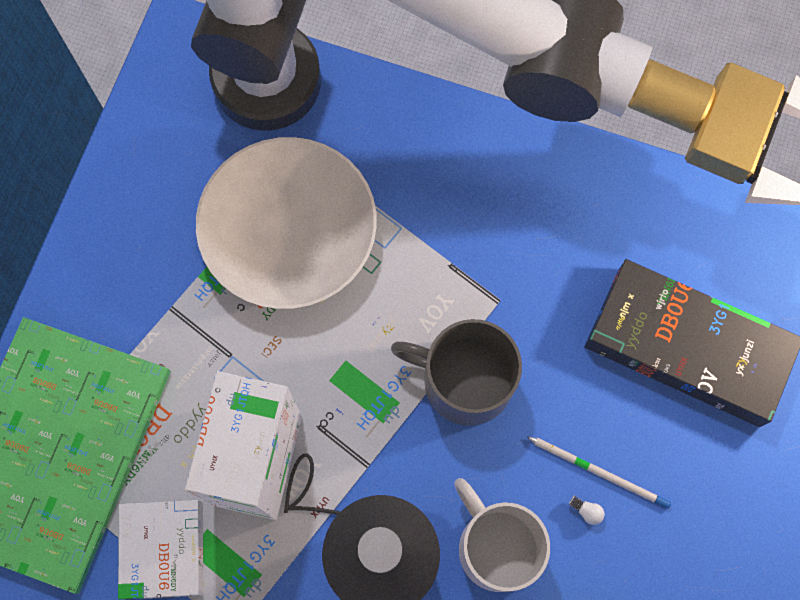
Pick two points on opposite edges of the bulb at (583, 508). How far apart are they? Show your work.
True size ≈ 3.5 cm
Endpoints: (569, 501), (603, 518)
Apparent size = sqrt((603 - 569)^2 + (518 - 501)^2) = 38 px
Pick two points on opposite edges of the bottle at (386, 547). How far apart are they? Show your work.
True size ≈ 8.6 cm
Endpoints: (323, 547), (439, 547)
Apparent size = 439 - 323 = 116 px
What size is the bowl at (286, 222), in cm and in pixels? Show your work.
True size ≈ 17.6 cm
Endpoints: (196, 229), (375, 216)
Apparent size = sqrt((375 - 196)^2 + (229 - 216)^2) = 179 px
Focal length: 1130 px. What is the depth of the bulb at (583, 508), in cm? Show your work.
Distance = focal length * true size / apparent size = 1130 * 3.5 / 38 = 104.1 cm
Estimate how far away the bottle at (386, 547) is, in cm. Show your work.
Distance = focal length * true size / apparent size = 1130 * 8.6 / 116 = 83.8 cm
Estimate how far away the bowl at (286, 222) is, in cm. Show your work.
Distance = focal length * true size / apparent size = 1130 * 17.6 / 179 = 111.1 cm
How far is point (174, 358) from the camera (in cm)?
111.5
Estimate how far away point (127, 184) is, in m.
1.165
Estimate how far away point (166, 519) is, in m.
1.046
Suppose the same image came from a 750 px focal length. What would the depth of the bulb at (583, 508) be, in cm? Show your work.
Distance = focal length * true size / apparent size = 750 * 3.5 / 38 = 69.1 cm
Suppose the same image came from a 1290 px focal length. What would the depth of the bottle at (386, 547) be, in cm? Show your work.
Distance = focal length * true size / apparent size = 1290 * 8.6 / 116 = 95.6 cm
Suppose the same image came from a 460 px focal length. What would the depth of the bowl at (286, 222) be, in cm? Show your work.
Distance = focal length * true size / apparent size = 460 * 17.6 / 179 = 45.2 cm
